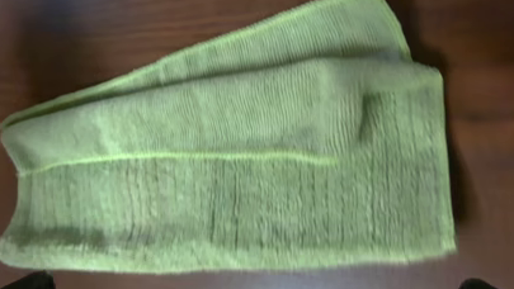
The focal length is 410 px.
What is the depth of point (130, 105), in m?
0.250
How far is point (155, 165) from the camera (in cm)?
25.9
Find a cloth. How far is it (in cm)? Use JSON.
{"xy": [249, 157], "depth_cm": 22.7}
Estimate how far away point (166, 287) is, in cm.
26.4
